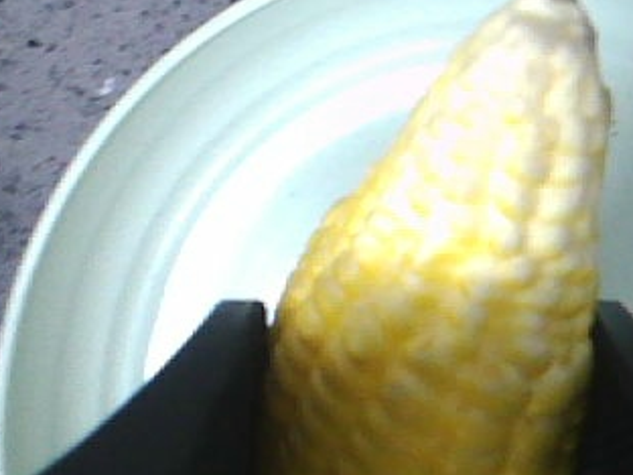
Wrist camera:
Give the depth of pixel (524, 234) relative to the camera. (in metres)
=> 0.096 metres
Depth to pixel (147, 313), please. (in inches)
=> 8.9 inches
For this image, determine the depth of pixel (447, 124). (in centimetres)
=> 9.9 centimetres
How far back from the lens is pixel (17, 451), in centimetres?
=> 22.5 centimetres
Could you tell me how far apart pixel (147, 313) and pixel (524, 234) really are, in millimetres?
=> 142 millimetres
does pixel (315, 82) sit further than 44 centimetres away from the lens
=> no
